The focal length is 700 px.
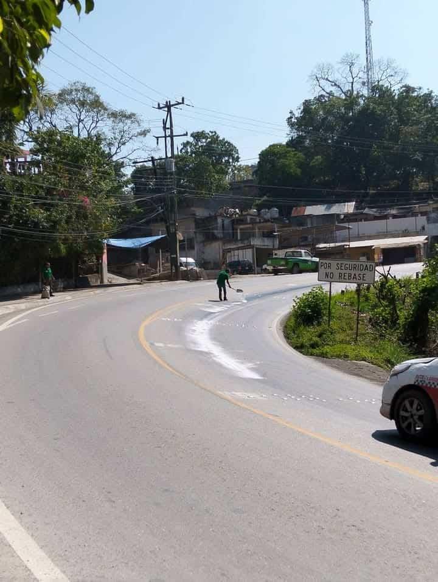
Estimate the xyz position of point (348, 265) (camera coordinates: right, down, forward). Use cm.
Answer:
(386, -76, 2084)

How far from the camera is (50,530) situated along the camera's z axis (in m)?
5.37

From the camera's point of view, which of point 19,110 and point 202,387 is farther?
point 202,387

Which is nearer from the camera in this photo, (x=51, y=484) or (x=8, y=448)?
(x=51, y=484)

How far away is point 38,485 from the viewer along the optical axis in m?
6.54

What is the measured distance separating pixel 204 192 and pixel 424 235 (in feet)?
82.8

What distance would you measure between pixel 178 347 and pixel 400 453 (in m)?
11.0

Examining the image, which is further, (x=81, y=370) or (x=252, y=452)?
(x=81, y=370)

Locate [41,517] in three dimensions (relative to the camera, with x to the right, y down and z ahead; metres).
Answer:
(-1.44, 1.83, 5.66)

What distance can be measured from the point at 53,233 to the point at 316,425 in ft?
113

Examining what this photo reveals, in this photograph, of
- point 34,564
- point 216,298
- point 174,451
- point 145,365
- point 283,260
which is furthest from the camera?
point 283,260

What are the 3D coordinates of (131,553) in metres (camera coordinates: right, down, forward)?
(-0.61, 1.84, 4.93)

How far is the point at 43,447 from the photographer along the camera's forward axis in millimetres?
7969

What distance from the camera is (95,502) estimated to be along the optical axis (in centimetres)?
603

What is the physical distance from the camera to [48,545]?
16.6 feet

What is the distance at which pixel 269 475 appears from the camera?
6.88m

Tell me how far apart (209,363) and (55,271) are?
34.3 metres

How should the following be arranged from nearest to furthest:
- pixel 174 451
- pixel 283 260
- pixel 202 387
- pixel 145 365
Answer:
pixel 174 451, pixel 202 387, pixel 145 365, pixel 283 260

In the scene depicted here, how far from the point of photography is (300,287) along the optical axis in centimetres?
4156

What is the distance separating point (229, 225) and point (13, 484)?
6681cm

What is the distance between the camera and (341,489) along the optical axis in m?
6.48

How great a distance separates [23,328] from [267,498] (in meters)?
17.2

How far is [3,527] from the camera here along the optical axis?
17.8 ft
